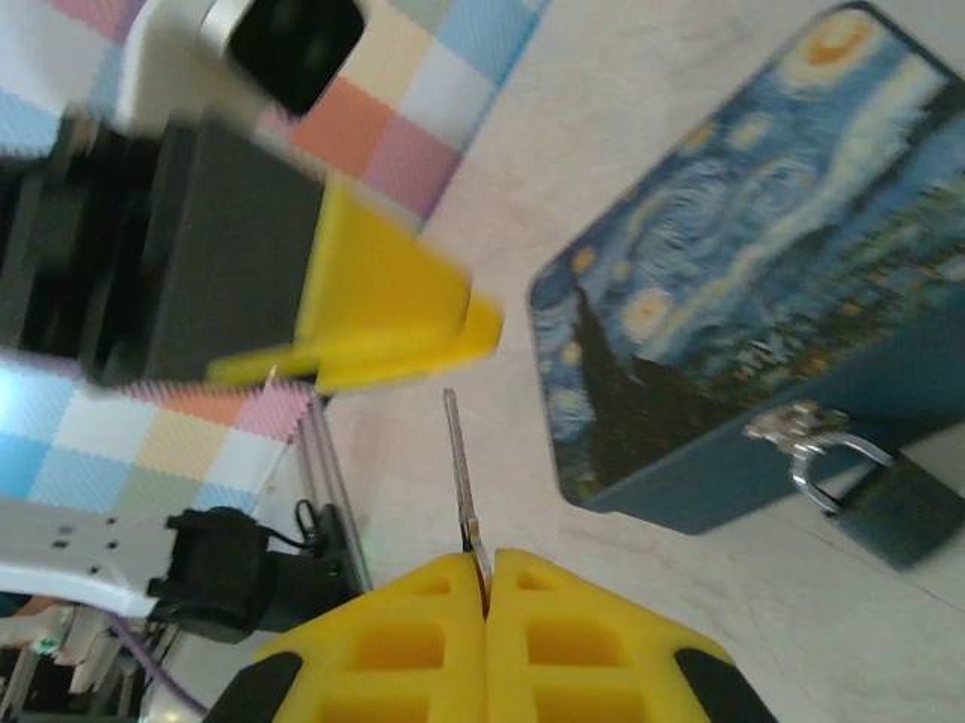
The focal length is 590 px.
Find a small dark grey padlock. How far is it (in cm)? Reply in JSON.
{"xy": [899, 512], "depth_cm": 18.4}
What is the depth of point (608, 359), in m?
0.237
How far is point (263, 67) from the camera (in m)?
0.167
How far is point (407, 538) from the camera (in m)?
0.459
